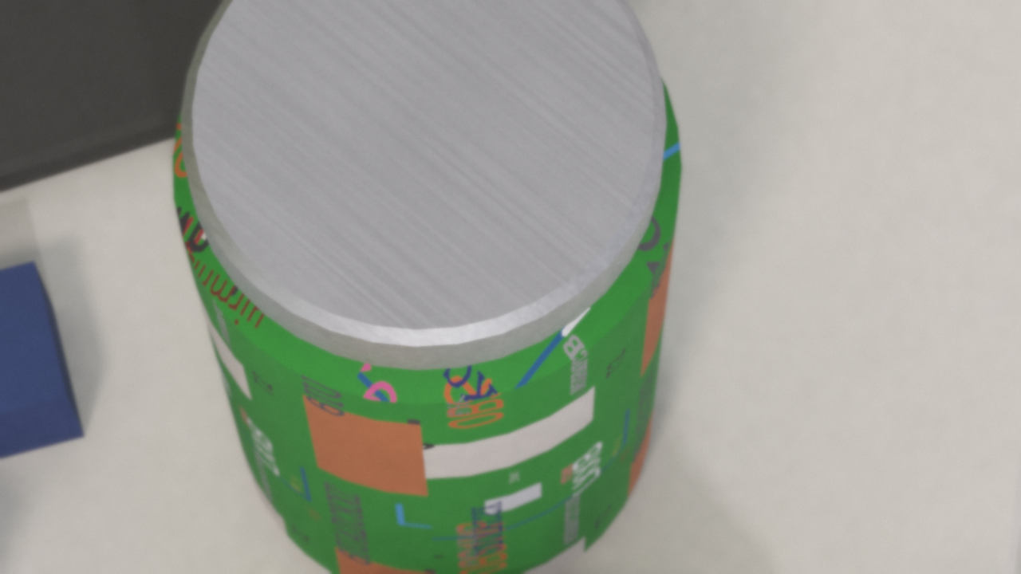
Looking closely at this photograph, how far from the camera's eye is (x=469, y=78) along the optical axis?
48.1 centimetres

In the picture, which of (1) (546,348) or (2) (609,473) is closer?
(1) (546,348)

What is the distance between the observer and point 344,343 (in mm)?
471

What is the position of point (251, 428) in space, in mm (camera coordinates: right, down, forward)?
(-47, 26, 546)

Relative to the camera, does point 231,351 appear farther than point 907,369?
No

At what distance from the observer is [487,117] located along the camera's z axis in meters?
0.478

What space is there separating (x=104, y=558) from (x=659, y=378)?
118 mm

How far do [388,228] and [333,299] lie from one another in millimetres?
14

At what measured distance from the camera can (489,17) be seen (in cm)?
48.4

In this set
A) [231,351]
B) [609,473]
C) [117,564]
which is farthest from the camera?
[117,564]

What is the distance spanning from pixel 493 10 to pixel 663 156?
0.122 ft

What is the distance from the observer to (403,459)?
511 mm

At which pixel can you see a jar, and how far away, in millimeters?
(433, 269), 469 millimeters

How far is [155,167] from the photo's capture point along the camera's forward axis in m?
0.638

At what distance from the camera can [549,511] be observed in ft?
1.824

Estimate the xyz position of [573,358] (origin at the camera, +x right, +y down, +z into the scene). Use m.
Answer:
(0.010, 0.011, 0.485)

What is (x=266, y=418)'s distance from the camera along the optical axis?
52.5cm

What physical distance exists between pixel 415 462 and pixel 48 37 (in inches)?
6.67
